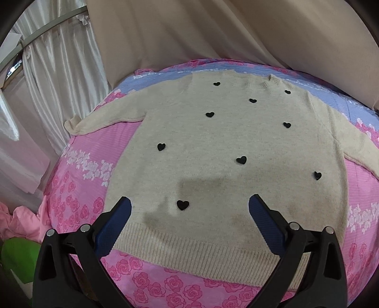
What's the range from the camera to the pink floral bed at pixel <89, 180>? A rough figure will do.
12 inches.
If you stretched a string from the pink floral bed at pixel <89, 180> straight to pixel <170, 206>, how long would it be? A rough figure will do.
9 inches.
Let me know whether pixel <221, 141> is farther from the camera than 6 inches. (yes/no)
Yes.
